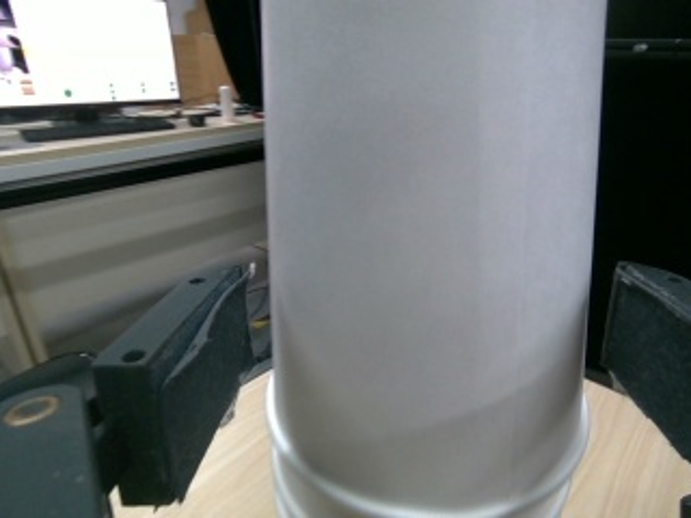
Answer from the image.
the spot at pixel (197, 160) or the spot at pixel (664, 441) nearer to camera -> spot at pixel (664, 441)
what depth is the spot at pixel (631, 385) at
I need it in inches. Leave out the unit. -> 3.4
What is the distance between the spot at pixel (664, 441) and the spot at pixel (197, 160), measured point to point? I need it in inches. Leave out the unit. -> 46.0
